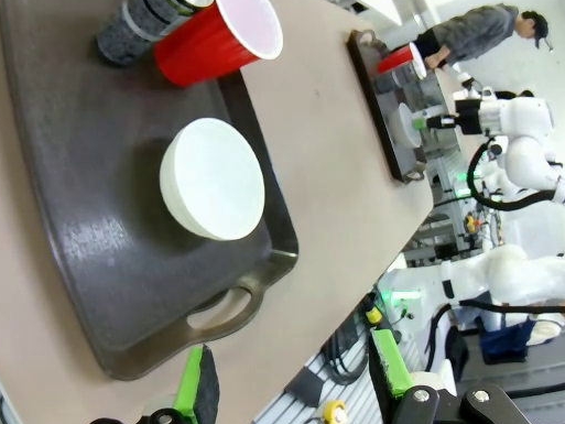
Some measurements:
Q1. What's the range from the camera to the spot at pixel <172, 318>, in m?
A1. 0.359 m

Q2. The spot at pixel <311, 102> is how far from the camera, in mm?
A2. 701 mm

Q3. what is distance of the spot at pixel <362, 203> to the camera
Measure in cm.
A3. 79.8 cm

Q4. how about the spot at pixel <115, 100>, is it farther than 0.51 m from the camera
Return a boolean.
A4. false

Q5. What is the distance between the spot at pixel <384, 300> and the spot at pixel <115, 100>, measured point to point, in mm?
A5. 1005 mm

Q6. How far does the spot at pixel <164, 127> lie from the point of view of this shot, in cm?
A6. 39.0 cm

